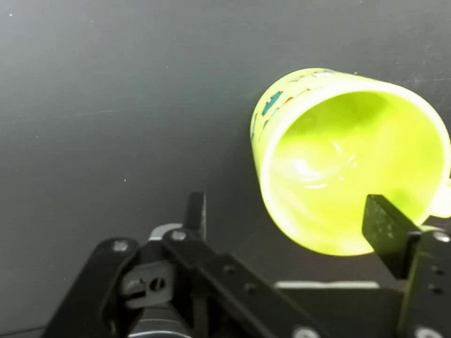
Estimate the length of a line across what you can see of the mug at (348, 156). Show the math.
Physical size ≈ 8.3 cm
Opposite edges: (259, 185), (444, 125)
Apparent size = sqrt((444 - 259)^2 + (185 - 125)^2) = 194 px
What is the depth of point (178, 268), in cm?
11.0
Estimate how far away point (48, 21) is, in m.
0.224
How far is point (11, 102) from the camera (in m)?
0.243
